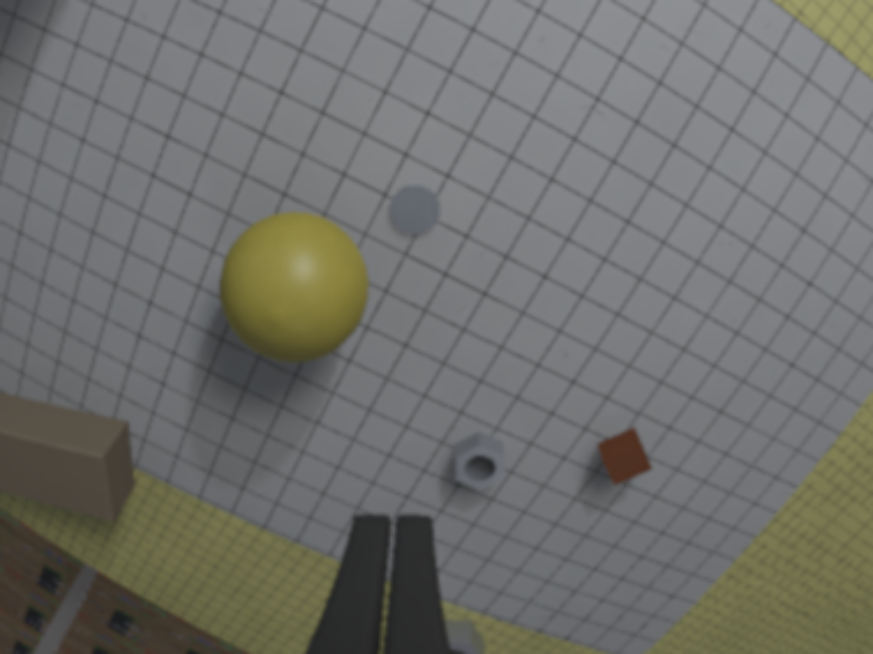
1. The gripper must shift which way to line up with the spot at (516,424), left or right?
Right.
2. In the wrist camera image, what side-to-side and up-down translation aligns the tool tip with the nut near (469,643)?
22mm to the right, then 277mm down.
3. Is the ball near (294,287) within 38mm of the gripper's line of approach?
No.
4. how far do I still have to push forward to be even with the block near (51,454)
186mm.
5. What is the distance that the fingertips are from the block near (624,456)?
263mm.
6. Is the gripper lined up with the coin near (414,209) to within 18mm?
Yes.
